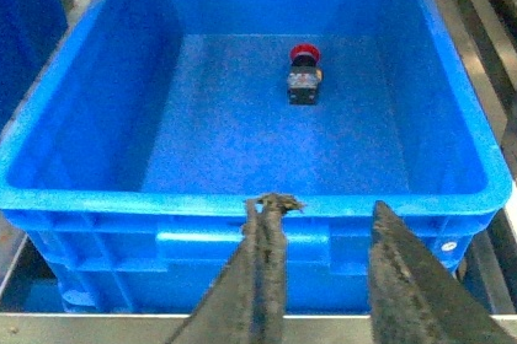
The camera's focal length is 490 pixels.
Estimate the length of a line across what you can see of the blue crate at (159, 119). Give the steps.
Actual size ≈ 32.4 cm
Opposite edges: (19, 118), (484, 118)
Size in pixels = 484 - 19 = 465 px
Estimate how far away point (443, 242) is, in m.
0.319
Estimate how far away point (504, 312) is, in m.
0.398
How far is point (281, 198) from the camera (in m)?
0.110
